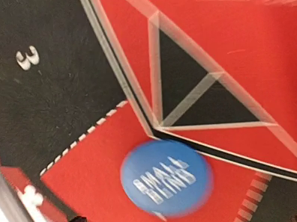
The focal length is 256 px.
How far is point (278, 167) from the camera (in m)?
0.144
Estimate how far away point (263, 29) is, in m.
0.126
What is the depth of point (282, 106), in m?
0.136
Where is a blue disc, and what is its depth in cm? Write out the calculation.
Location: (167, 178)
Opposite edges: (121, 178), (212, 178)
Size in pixels = 212 - 121 = 91 px
Real size ~ 5.1 cm
Distance = focal length * real size / size in pixels = 256 * 5.1 / 91 = 14.3 cm
